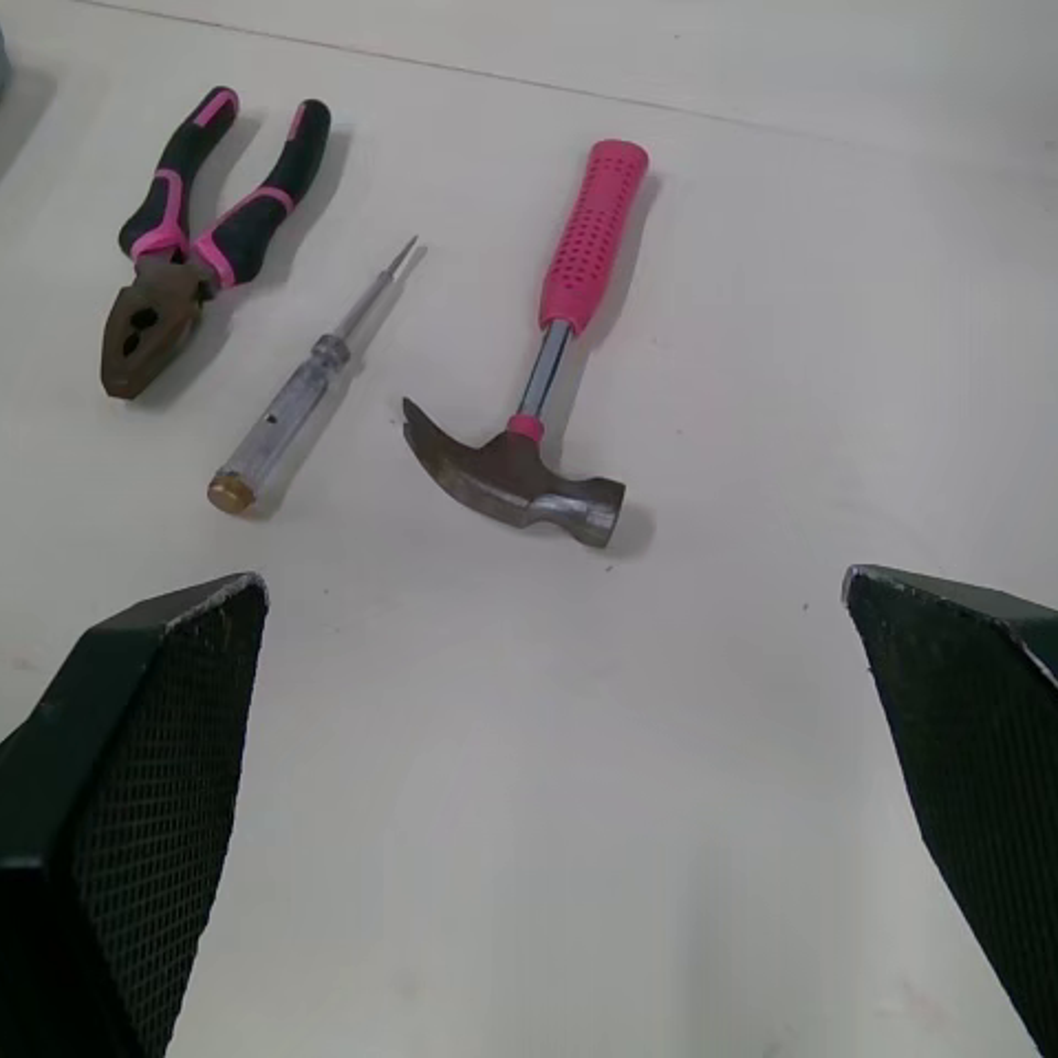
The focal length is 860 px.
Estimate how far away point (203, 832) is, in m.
0.078
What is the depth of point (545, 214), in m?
0.322
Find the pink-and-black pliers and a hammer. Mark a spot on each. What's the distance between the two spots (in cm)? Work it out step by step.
Pink-and-black pliers: at (179, 270), depth ≈ 28.2 cm
Hammer: at (503, 479), depth ≈ 24.8 cm
Gap in the image plane ≈ 12.8 cm
Depth gap = 28.2 - 24.8 = 3.4 cm
Total distance = √(gap in the image plane² + depth gap²) = √(12.8² + 3.4²) = 13.2 cm
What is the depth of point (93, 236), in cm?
30.5
